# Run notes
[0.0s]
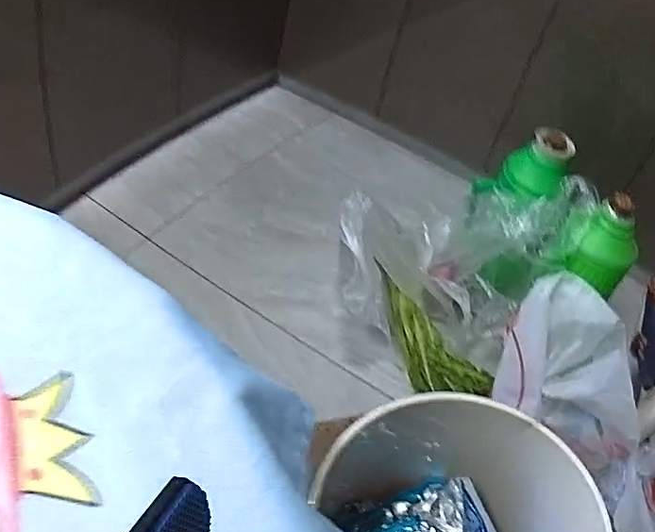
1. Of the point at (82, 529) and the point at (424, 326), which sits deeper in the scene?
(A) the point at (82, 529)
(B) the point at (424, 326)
B
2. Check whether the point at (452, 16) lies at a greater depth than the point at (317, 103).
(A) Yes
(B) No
B
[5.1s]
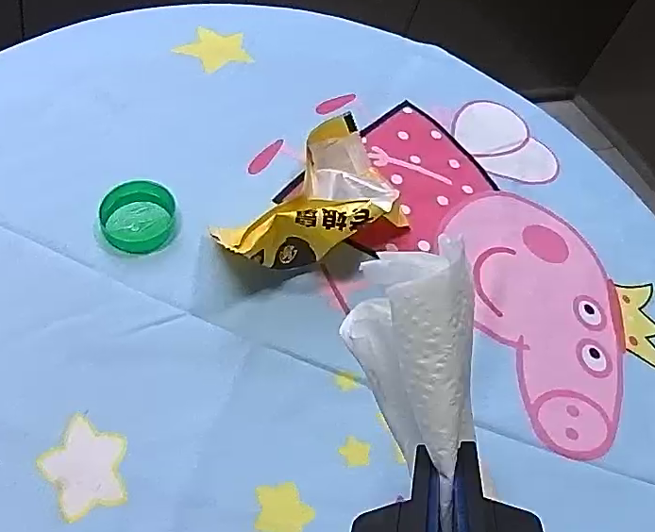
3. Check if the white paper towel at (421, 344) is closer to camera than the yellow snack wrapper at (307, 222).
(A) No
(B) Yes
B
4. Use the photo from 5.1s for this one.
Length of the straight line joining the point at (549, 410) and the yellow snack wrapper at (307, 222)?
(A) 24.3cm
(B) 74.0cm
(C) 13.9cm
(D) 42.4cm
C
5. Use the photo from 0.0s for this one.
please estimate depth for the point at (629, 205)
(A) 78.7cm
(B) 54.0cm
A
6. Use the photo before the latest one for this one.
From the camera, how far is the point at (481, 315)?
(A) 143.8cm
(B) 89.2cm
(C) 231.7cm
B
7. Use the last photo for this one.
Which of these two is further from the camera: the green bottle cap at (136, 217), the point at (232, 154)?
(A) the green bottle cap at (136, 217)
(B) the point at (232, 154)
B
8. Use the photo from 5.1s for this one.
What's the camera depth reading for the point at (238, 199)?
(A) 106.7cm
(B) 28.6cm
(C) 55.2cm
B
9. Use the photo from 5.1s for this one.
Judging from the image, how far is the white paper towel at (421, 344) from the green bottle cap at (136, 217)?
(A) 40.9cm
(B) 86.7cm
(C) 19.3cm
C
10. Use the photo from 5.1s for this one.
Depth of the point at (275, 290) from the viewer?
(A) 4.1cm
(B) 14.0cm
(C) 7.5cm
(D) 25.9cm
D
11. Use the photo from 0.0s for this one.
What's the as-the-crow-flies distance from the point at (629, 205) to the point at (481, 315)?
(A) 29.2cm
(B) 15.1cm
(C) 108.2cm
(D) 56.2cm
A
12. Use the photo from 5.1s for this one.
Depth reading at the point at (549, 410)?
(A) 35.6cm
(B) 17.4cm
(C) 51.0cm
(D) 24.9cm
D
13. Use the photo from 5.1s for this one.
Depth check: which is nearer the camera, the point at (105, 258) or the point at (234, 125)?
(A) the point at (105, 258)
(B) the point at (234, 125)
A
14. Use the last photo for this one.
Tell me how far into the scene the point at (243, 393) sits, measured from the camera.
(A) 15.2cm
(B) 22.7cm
B
